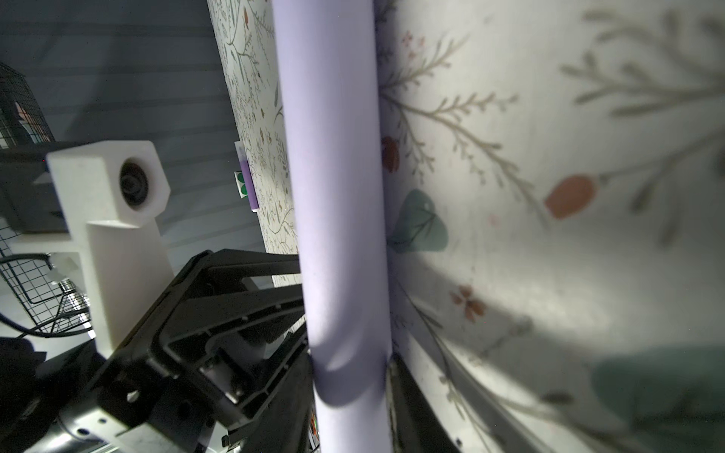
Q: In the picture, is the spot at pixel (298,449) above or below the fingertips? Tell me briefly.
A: The spot at pixel (298,449) appears below the fingertips in the picture.
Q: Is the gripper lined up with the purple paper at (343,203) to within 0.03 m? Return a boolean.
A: False
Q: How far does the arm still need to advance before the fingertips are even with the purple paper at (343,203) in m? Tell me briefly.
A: 0.007 m along the approach axis.
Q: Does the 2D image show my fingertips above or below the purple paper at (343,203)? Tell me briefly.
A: In the 2D image, the fingertips are below the purple paper at (343,203).
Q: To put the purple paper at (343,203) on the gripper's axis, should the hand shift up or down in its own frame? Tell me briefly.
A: Move the gripper up.
